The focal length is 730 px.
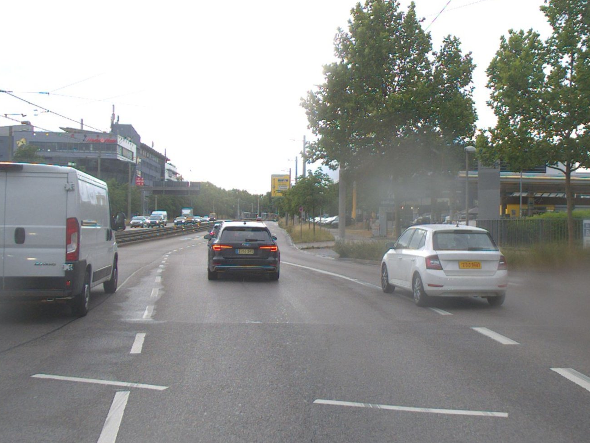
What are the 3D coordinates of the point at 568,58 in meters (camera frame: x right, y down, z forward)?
(8.31, -4.71, 21.59)

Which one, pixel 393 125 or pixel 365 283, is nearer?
pixel 365 283

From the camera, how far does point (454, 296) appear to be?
487 inches

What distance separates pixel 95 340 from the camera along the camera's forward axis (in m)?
9.59

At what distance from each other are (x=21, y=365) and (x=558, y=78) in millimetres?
17504

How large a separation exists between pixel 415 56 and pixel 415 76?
2.98ft

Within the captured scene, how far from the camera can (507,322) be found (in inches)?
433

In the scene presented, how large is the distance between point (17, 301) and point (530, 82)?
15525 millimetres

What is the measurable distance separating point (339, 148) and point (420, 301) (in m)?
18.8

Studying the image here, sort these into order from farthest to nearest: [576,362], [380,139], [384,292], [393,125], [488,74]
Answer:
1. [380,139]
2. [393,125]
3. [488,74]
4. [384,292]
5. [576,362]

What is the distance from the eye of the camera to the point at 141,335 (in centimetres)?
999

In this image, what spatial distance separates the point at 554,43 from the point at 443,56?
31.8 ft

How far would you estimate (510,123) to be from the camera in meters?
21.1

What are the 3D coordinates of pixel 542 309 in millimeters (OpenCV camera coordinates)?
(4354, 1474, 12596)

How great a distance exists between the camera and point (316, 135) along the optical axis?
3147 cm

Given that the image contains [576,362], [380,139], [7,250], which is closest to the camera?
[576,362]

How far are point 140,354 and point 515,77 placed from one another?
15.2 m

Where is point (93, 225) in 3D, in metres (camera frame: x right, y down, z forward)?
(-3.24, 0.06, 12.06)

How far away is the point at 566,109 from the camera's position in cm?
1997

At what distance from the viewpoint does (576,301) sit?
13.9 m

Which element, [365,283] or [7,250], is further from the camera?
[365,283]

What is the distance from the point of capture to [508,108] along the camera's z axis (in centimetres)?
2159

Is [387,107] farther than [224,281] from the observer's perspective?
Yes
